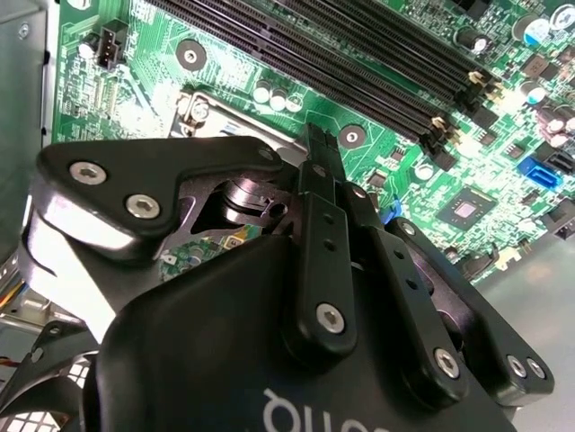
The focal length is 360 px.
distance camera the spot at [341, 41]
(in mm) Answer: Approximately 133 mm.
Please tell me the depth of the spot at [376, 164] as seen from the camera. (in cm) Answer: Depth: 16.7 cm.
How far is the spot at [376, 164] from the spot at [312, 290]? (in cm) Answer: Close to 10.8 cm.
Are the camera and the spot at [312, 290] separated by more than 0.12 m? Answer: no
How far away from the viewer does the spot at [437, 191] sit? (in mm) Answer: Estimated at 174 mm.
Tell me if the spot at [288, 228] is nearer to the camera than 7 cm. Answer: no
